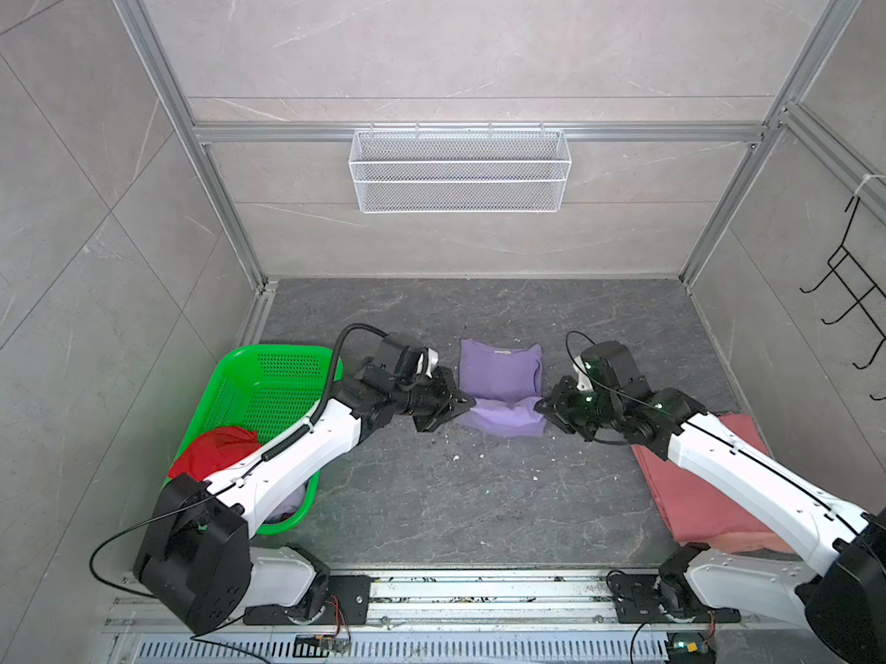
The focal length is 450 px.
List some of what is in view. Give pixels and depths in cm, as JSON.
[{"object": "white wire mesh shelf", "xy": [539, 172], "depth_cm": 90.3}, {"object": "black wire hook rack", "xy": [867, 294], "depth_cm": 73.1}]
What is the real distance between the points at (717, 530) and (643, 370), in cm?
36.2
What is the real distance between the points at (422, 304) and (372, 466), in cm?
43.6
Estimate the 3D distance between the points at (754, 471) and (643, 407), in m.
0.133
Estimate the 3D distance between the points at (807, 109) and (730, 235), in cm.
30.9
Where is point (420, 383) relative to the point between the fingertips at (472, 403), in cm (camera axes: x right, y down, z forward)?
-8.6, -4.7, -8.7
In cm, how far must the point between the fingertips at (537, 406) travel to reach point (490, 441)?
17.2
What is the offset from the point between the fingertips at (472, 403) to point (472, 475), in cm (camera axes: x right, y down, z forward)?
0.3, 16.2, 9.5
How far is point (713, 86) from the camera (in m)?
0.879
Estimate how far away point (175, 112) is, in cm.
87.7
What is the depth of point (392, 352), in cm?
63.1
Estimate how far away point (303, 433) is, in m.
0.521
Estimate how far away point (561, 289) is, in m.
1.205
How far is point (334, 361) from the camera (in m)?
0.631
